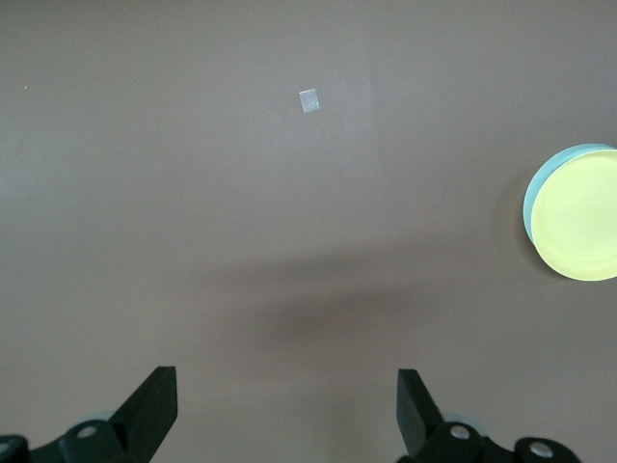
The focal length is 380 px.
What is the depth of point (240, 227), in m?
0.561
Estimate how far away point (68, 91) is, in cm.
53.7
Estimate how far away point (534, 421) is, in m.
0.592
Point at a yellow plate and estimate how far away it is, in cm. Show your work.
Location: (575, 206)
Opposite edges: (574, 159), (574, 278)
Size in pixels = 278 - 159 = 119 px
Physical size ≈ 16.9 cm
Distance from the camera = focal length * physical size / size in pixels = 380 * 16.9 / 119 = 54.0 cm
